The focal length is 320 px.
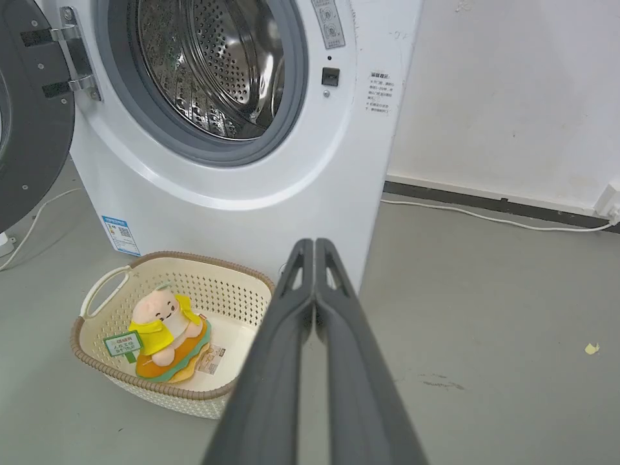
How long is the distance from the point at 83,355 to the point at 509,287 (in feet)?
2.92

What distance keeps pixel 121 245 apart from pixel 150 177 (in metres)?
0.26

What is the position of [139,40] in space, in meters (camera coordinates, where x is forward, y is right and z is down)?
(0.523, -0.290, -0.327)

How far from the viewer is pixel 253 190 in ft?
1.85

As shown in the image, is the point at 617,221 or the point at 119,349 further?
the point at 617,221

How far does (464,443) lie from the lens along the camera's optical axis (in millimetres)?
520

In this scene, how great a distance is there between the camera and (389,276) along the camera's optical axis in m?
0.80

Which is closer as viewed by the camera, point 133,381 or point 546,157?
point 133,381

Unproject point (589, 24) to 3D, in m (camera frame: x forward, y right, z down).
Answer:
(0.683, 0.633, -0.470)

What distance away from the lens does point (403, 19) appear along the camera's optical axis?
340mm

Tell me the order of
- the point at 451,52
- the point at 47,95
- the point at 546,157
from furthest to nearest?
the point at 546,157 > the point at 451,52 > the point at 47,95

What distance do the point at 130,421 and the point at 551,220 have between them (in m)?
1.21

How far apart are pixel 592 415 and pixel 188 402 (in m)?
0.70

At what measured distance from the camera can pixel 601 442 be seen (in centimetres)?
52.0

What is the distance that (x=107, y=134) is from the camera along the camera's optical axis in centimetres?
56.7

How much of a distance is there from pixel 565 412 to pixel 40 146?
1010 mm

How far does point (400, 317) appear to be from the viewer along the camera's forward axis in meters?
0.71

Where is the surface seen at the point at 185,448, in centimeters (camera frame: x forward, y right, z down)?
(49.5, -19.9, 34.4)

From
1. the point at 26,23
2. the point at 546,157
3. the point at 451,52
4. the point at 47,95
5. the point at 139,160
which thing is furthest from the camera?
the point at 546,157

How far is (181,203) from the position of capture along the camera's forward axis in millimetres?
611

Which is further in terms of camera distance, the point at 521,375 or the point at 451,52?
the point at 451,52

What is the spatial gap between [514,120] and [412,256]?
0.46m

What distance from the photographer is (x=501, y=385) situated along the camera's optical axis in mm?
597
